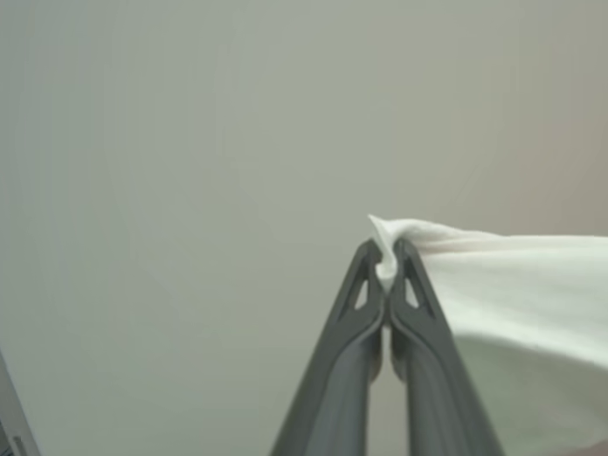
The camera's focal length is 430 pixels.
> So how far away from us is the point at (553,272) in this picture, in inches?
3.9
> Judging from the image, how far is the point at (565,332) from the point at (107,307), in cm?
33.0
